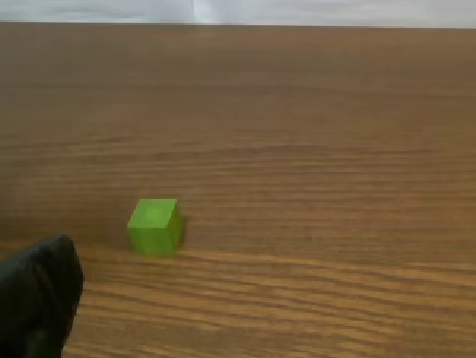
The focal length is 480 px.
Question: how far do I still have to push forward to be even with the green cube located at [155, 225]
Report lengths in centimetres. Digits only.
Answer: 16.1

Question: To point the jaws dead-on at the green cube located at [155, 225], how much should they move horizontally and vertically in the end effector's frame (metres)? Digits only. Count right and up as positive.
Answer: (-0.102, -0.133)

